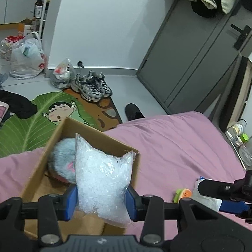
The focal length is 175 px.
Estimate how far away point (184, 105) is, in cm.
125.6
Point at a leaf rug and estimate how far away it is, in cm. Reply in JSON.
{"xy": [28, 128], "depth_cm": 89.0}
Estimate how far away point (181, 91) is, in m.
1.249
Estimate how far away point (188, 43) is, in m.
1.046
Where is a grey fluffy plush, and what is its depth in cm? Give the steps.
Pixel: (62, 162)
Edge pixels: (61, 140), (61, 181)
Span in the image = 181 − 140 = 41 px
Actual span ≈ 6.7 cm
Distance from the camera = focal length × actual span / span in the image = 175 × 6.7 / 41 = 28.6 cm
